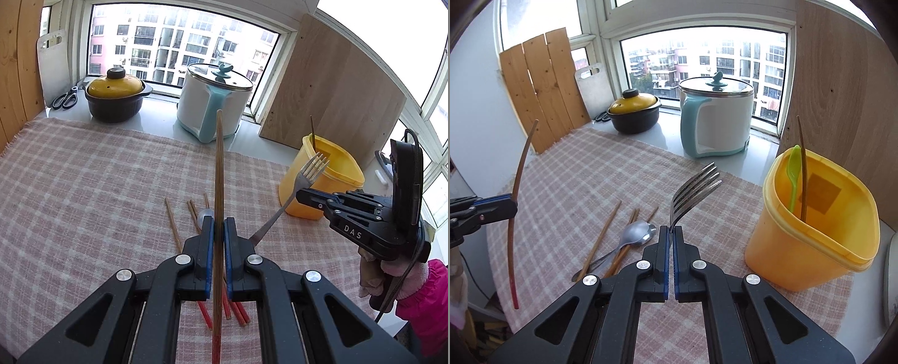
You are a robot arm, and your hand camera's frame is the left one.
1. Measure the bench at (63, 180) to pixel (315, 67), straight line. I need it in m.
0.653m
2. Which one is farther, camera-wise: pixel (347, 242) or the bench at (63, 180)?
pixel (347, 242)
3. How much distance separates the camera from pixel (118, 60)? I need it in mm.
473mm
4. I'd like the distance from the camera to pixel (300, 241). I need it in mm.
334mm
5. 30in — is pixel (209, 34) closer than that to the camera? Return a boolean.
true
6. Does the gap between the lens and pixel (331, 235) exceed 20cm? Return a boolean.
true
